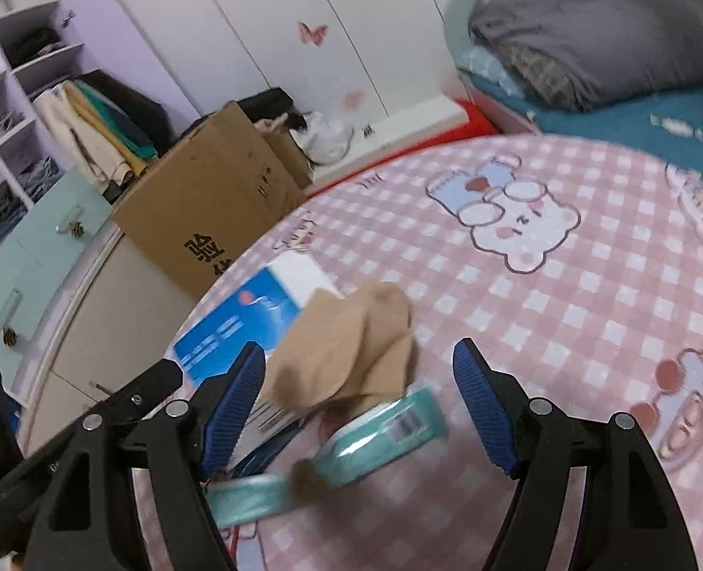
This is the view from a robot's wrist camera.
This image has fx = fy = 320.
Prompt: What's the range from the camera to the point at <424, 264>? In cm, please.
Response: About 20.6 centimeters.

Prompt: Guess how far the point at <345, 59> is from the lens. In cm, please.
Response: About 105.1 centimeters.

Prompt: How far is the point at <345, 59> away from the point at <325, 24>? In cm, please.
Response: About 17.9 centimeters.

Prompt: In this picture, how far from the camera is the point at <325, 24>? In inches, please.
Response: About 36.8 inches.

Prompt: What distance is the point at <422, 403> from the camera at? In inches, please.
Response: About 5.3 inches.

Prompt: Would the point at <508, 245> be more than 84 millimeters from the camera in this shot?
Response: Yes.

